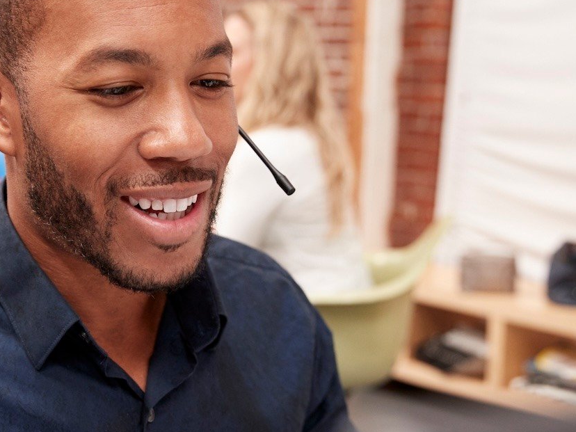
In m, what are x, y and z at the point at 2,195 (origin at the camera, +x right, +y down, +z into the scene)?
(-0.28, -0.02, 0.98)

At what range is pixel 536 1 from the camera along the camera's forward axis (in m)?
3.81

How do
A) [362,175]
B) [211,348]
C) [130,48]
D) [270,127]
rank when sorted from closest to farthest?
1. [130,48]
2. [211,348]
3. [270,127]
4. [362,175]

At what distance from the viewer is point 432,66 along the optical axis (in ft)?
13.4

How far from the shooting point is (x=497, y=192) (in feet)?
13.1

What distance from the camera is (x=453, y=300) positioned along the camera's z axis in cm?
358

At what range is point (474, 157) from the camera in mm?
4025

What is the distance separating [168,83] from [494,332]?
8.97 feet

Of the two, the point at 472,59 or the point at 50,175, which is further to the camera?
the point at 472,59

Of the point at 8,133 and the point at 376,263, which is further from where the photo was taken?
the point at 376,263

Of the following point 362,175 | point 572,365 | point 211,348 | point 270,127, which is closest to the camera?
point 211,348

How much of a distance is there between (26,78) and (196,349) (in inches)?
12.2

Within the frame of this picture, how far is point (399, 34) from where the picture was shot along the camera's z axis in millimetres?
4153

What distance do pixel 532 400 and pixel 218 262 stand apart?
2432 mm

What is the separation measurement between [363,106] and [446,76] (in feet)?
1.11

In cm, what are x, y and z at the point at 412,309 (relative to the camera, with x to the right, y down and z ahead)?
(45, 34, 375)

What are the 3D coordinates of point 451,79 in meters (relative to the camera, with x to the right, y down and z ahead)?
(0.63, -0.52, 4.04)

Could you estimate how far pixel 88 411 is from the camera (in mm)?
909

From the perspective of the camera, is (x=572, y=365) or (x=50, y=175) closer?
(x=50, y=175)

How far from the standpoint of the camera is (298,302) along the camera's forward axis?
1.16 meters

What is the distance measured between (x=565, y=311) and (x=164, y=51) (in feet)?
9.07

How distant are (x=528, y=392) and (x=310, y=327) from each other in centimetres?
242

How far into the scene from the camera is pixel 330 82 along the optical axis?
14.0 feet
